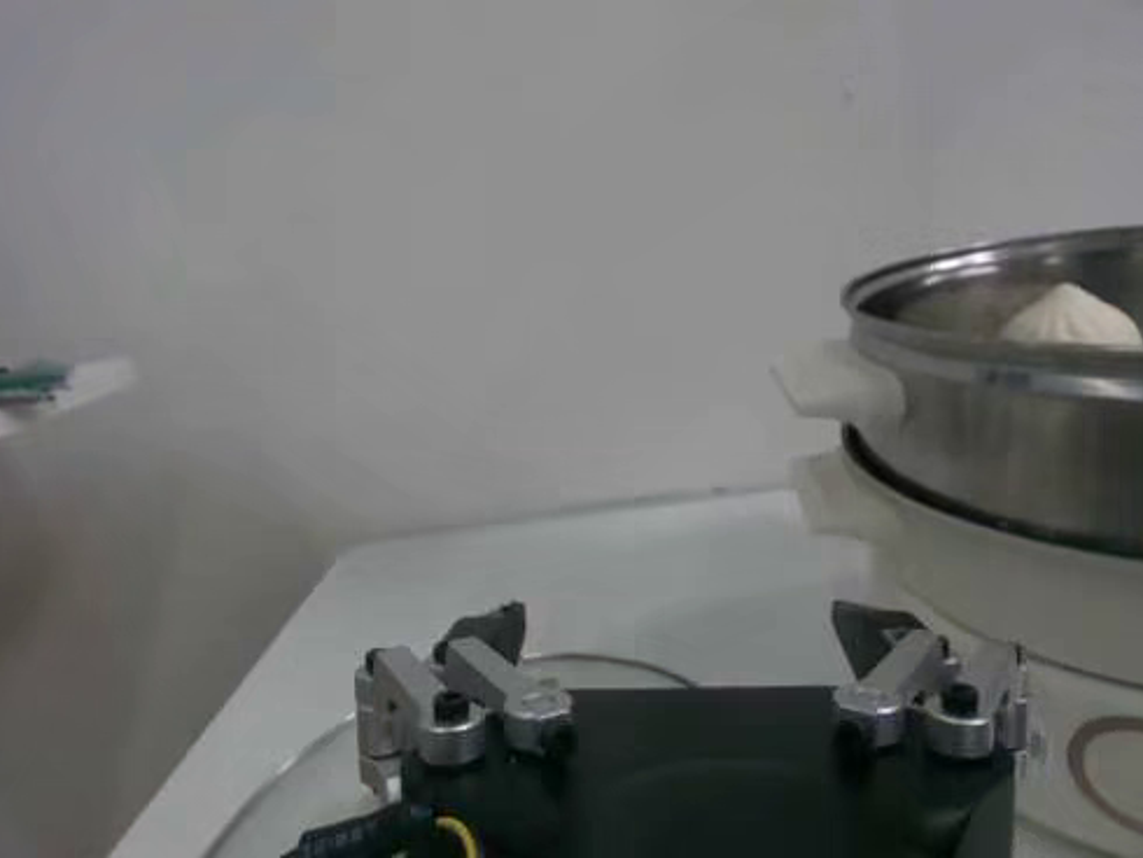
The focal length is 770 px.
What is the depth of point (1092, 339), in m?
0.40
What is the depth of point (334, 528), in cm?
72.0
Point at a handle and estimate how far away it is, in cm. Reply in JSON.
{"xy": [838, 385], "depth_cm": 32.2}
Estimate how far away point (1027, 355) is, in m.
0.26
